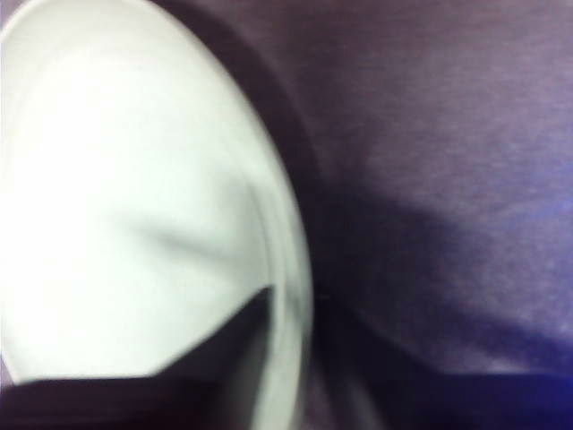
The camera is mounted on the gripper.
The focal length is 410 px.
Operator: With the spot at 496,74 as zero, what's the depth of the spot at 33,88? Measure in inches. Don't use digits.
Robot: Three inches
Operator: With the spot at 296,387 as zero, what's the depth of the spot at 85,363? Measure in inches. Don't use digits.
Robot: Two inches
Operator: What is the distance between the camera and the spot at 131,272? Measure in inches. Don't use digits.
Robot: Six inches
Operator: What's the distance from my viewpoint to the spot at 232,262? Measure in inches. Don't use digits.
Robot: Five inches
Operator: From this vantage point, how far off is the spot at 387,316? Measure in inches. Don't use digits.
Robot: Five inches
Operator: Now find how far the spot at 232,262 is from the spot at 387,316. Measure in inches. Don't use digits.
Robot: Two inches
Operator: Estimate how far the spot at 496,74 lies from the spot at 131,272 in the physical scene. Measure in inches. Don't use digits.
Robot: Six inches
